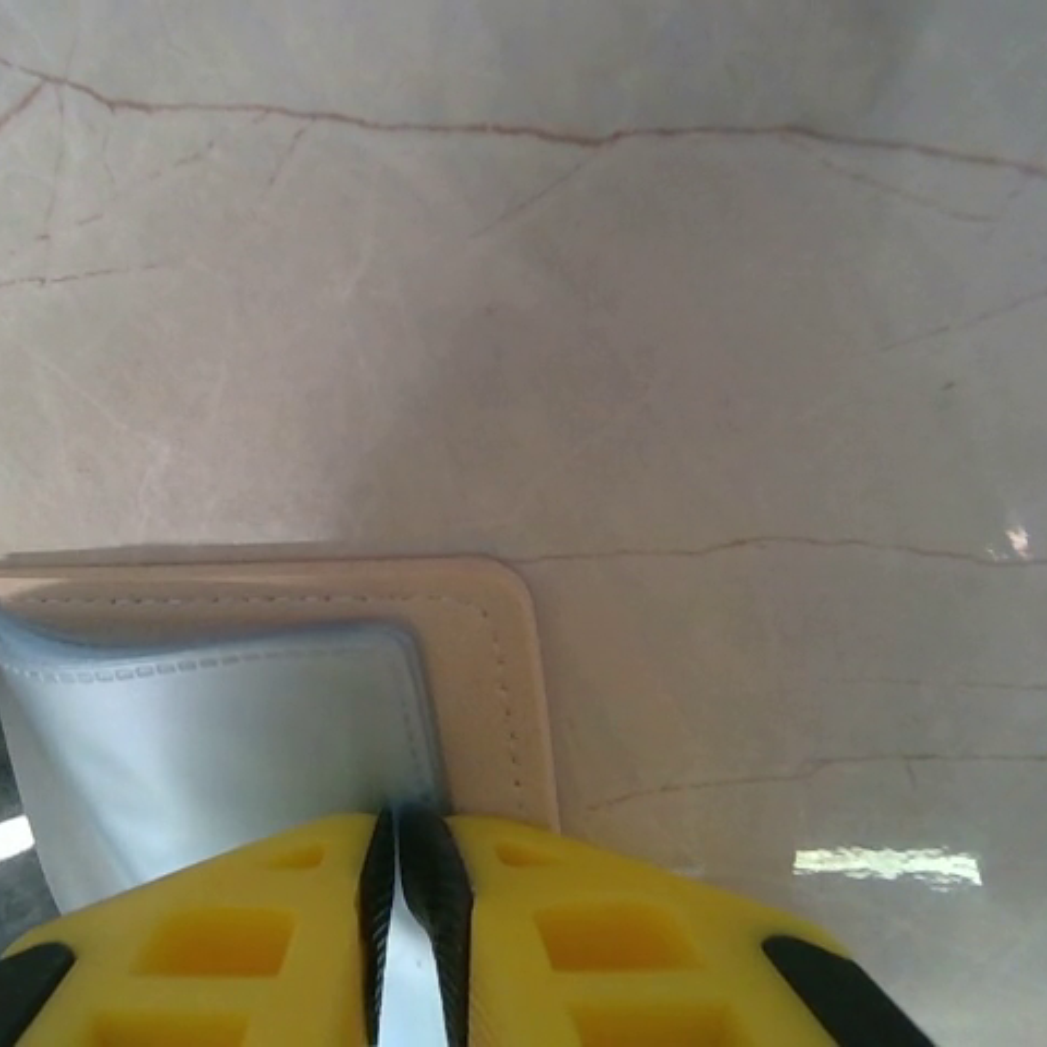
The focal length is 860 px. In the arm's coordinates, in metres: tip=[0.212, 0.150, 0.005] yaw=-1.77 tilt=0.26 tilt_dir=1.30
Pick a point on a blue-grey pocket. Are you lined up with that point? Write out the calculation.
Blue-grey pocket: pixel (212, 742)
Where the gripper would land: (411, 849)
Gap right in the picture ~ -0.022 m
Gap up in the picture ~ 0.011 m
Picture right, in the arm's axes = (cos(yaw), sin(yaw)) = (cos(-1.77), sin(-1.77)) = (-0.198, -0.980)
Picture up, in the arm's axes = (-sin(yaw), cos(yaw)) = (0.980, -0.198)
Move = gap right * picture right + gap up * picture up = -0.022 * (-0.198, -0.980) + 0.011 * (0.980, -0.198) = (0.015, 0.019) m
Target = tip + move = (0.212, 0.150) + (0.015, 0.019) = (0.227, 0.169) m
Distance to move = sqrt(0.015**2 + 0.019**2) = 0.024 m
Lined up (within 0.02 m)? 0.024 >= 0.02, so no
